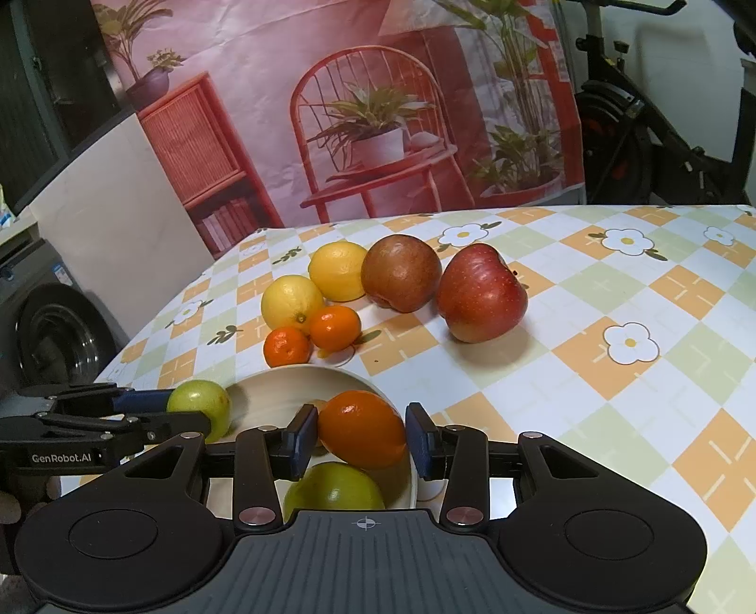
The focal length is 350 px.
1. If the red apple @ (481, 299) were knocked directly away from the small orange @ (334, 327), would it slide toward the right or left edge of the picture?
right
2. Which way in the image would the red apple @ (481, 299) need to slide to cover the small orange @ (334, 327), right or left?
left
